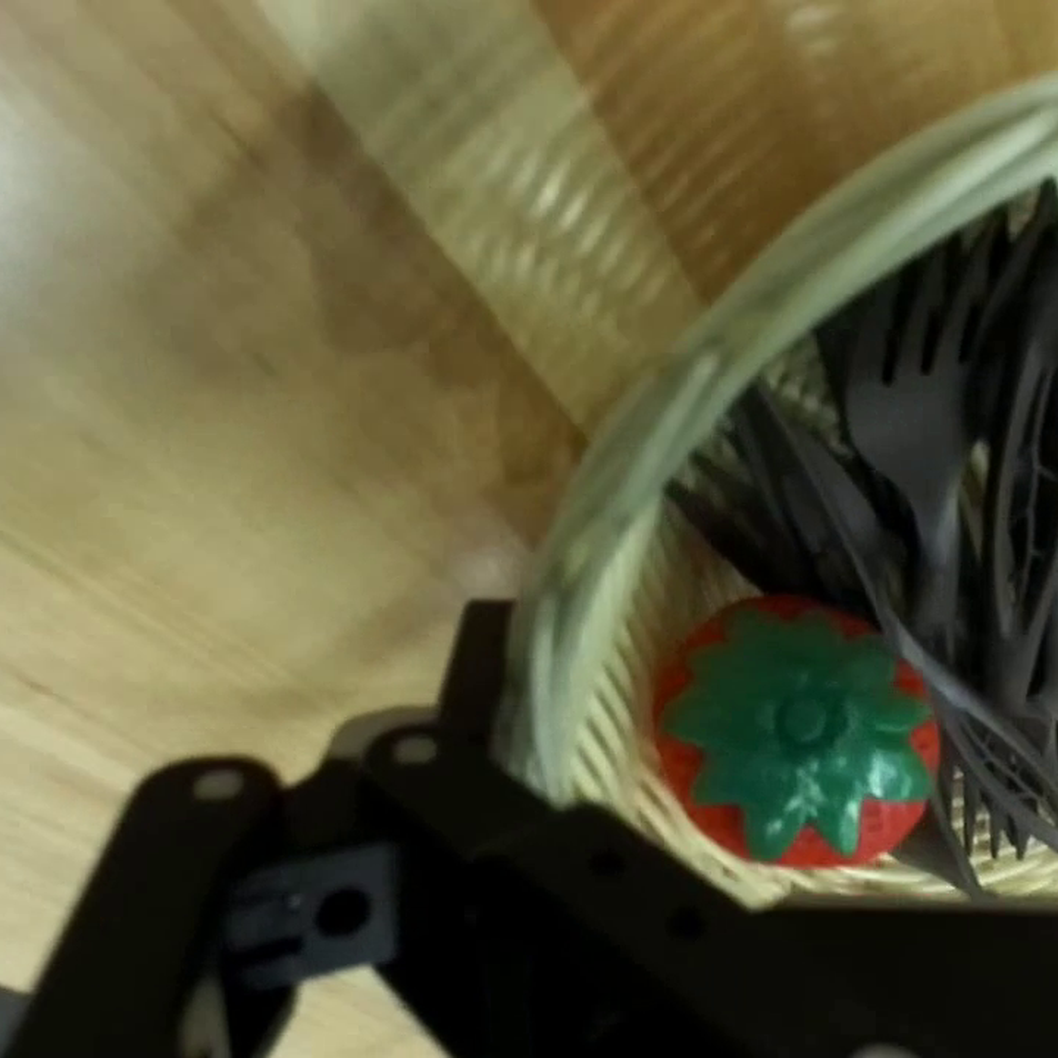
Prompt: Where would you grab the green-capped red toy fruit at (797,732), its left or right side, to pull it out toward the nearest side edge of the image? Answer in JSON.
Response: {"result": "right"}

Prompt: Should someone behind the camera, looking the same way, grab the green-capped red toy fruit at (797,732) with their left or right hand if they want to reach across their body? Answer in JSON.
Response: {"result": "left"}

